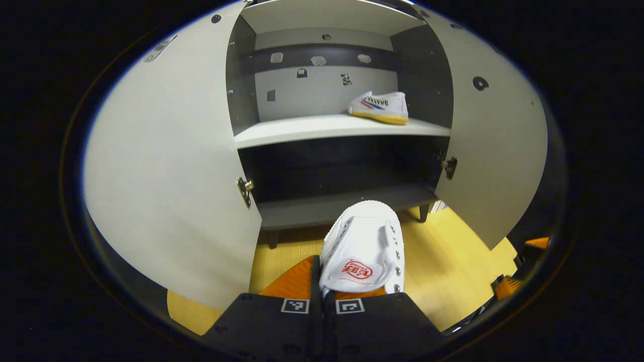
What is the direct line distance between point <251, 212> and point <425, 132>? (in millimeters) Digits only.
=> 386
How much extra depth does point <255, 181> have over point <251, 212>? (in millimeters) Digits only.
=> 75
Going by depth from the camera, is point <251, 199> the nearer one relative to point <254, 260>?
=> yes
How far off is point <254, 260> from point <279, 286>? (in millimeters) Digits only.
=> 357
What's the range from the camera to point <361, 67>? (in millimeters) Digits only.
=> 384
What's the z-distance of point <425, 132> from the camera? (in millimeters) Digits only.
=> 261
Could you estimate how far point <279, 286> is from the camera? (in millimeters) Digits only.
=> 82
